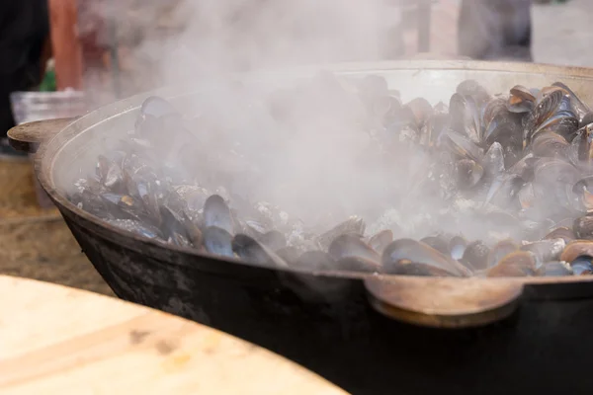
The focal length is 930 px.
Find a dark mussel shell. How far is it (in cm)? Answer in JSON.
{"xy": [419, 260], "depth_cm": 75.6}
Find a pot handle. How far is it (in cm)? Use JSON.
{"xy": [446, 300], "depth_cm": 62.9}
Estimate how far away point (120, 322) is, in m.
0.562
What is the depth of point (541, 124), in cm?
111.4
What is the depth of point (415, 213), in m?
1.069
